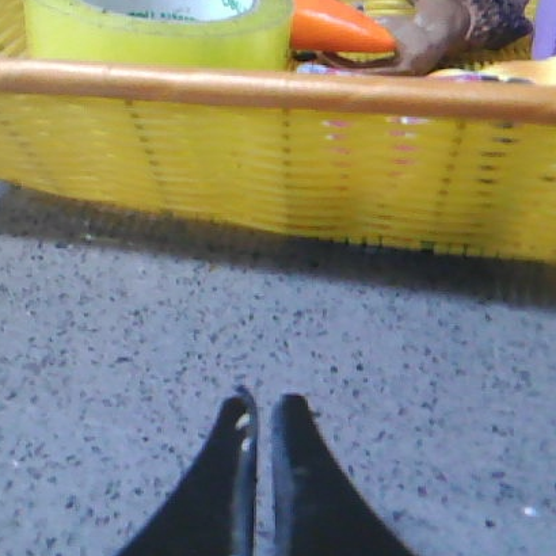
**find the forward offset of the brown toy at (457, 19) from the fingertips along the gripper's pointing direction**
26.9 cm.

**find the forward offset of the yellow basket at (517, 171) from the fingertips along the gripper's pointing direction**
7.6 cm.

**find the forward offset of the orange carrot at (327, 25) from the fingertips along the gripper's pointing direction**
24.9 cm.

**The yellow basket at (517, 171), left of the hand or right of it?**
Right.

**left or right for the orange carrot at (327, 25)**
Right.

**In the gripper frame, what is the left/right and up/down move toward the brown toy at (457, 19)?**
Right by 10.6 cm, up by 6.7 cm.

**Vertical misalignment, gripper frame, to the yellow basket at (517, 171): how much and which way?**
Up by 3.1 cm.

